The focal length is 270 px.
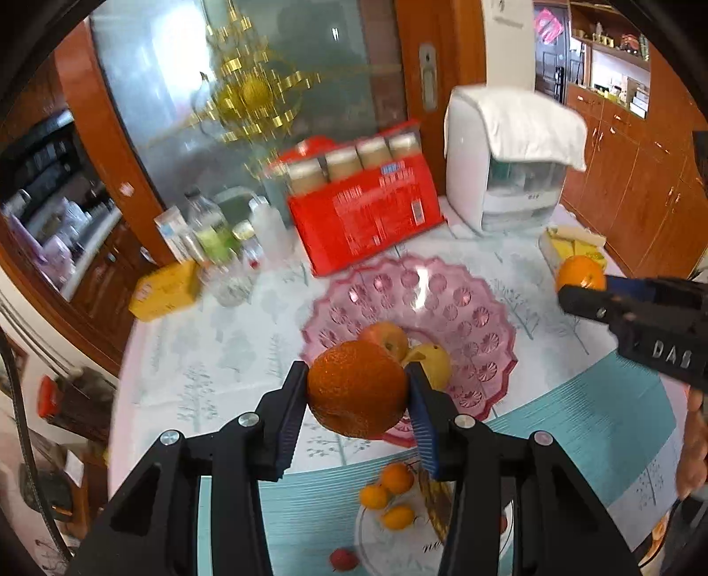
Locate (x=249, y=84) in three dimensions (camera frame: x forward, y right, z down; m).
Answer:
(0.373, -0.198, -0.415)

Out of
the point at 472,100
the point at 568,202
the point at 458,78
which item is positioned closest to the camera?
the point at 472,100

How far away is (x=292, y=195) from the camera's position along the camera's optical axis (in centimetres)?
41.4

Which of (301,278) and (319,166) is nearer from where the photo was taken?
(319,166)

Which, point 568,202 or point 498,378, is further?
point 568,202

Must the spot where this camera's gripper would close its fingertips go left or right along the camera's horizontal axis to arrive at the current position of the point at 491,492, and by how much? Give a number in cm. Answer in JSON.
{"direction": "right", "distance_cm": 3.3}

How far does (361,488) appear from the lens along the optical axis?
0.278m

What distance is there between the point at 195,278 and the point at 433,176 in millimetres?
595

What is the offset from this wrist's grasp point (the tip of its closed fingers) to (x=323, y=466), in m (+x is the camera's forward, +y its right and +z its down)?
(0.171, -0.037, 0.178)

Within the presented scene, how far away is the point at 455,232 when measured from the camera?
1.745 feet

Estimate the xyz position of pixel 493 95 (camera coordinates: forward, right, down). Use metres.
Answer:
(0.306, 0.232, -0.336)

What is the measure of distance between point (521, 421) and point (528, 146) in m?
0.425

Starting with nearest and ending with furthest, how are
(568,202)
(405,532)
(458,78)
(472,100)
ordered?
(405,532), (472,100), (458,78), (568,202)

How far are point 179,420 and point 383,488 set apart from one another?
0.340 meters

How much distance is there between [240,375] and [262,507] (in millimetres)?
209

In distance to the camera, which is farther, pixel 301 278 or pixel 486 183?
pixel 301 278

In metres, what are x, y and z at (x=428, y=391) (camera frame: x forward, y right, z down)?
(0.092, 0.028, 0.033)

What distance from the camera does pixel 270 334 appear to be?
44.1 centimetres

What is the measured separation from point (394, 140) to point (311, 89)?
200 millimetres

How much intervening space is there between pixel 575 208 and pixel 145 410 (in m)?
2.404

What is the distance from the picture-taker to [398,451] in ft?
0.991

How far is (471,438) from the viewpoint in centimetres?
6.6

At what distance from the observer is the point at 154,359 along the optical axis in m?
0.439

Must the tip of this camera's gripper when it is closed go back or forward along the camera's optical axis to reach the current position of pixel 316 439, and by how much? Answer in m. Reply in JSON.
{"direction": "forward", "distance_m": 0.195}

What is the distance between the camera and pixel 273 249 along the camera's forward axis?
1.731ft

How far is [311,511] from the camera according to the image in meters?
0.263

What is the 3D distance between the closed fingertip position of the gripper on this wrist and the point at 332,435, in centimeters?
24.4
